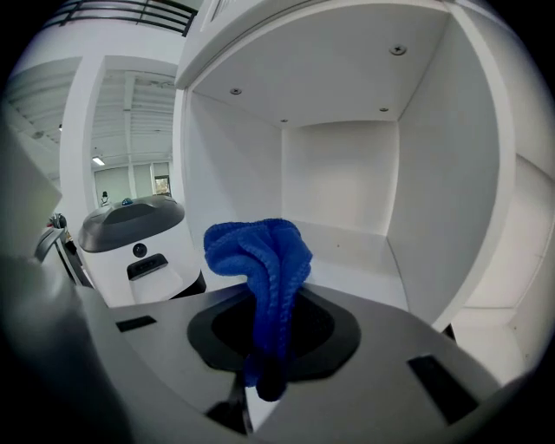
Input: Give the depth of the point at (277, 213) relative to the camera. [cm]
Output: Roughly 33.0 cm.
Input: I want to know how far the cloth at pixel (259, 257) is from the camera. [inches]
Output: I'd estimate 3.6 in.
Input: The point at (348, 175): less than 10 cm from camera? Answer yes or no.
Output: No
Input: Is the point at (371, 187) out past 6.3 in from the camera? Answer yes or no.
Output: Yes
